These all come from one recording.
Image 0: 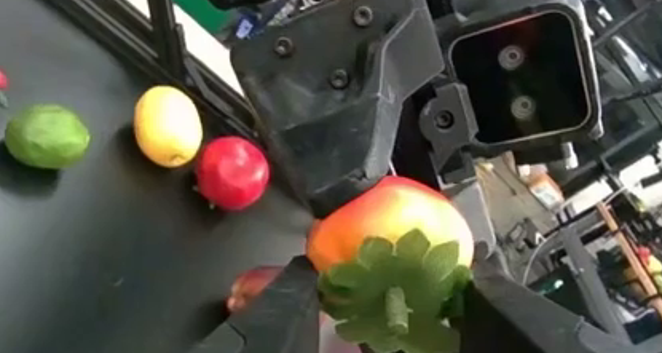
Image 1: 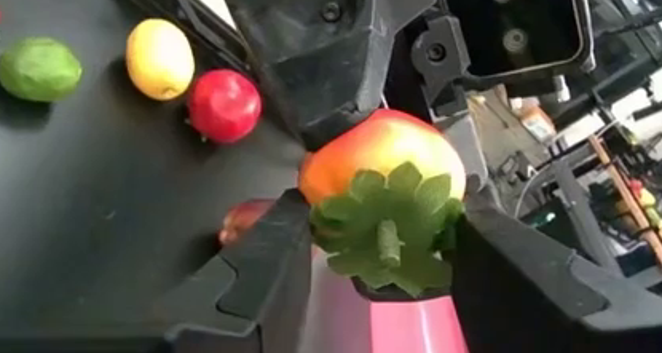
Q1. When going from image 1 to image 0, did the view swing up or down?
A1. up

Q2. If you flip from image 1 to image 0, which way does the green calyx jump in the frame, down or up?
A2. down

